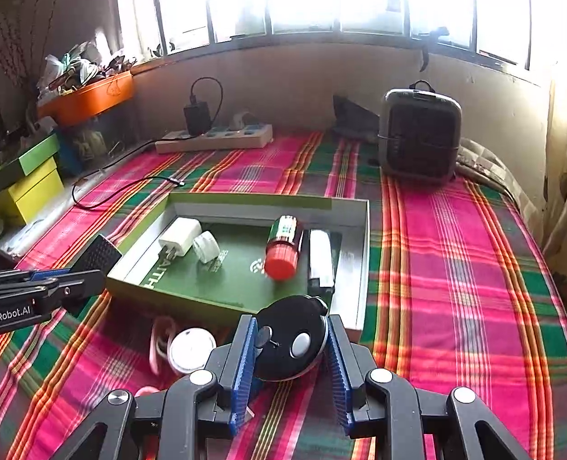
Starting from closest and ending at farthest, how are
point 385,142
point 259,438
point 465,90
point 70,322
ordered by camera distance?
point 259,438 < point 70,322 < point 385,142 < point 465,90

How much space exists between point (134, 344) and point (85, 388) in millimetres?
65

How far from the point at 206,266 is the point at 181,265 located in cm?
2.8

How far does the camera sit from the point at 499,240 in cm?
26.5

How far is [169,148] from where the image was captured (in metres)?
0.56

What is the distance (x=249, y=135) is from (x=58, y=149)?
468 mm

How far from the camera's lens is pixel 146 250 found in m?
0.29

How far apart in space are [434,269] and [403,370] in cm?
11.4

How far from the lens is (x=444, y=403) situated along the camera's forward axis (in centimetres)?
6.0

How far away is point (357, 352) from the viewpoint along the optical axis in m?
0.09

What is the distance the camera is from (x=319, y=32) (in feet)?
1.49

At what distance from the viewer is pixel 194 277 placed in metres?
0.26

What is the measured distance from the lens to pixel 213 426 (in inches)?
2.31

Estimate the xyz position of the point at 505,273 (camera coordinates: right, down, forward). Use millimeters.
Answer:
(236, 40, 225)

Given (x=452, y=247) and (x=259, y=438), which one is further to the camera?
(x=452, y=247)

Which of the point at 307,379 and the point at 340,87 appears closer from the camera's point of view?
the point at 307,379

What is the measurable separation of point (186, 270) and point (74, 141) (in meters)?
0.59

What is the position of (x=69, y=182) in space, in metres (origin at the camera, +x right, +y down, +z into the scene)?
(-0.533, -0.131, 0.542)

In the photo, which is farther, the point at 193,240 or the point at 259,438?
the point at 193,240

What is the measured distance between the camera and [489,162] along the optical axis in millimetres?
381

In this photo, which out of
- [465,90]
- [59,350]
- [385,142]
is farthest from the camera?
[465,90]

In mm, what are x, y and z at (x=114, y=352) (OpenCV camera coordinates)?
(-149, 103, 195)

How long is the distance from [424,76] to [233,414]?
585 millimetres
